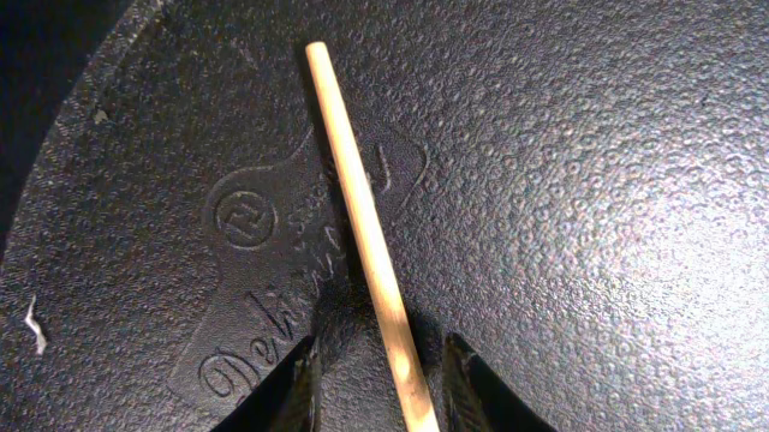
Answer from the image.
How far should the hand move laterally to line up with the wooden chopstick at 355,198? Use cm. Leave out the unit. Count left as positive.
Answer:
0.6
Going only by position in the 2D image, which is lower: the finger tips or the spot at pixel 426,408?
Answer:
the spot at pixel 426,408
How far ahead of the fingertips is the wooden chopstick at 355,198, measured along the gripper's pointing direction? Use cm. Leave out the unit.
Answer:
1.1
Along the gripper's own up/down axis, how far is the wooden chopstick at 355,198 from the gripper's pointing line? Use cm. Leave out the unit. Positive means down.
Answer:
-3.7
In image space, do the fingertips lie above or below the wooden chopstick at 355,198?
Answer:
below
